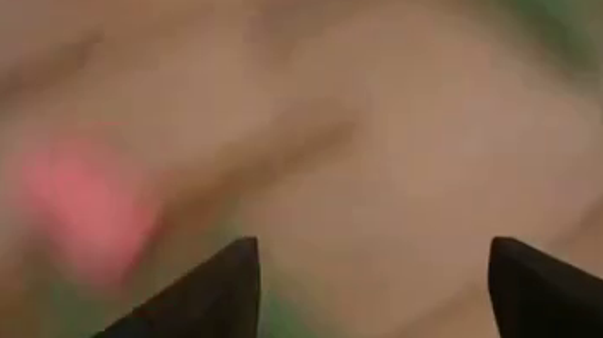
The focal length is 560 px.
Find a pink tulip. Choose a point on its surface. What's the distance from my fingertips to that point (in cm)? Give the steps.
Where the fingertips would meet: at (379, 261), depth ≈ 11.0 cm
Pink tulip: at (90, 211), depth ≈ 19.5 cm
Forward = object depth − fingertip depth = 19.5 − 11.0 = 8.5 cm
Right of the fingertips ≈ -9.4 cm
Down from the fingertips ≈ -0.2 cm
Distance = √(forward² + right² + down²) = √(8.5² + (-9.4)² + (-0.2)²) = 12.7 cm
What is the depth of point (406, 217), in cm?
21.4
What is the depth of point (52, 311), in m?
0.190
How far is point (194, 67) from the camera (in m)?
0.204
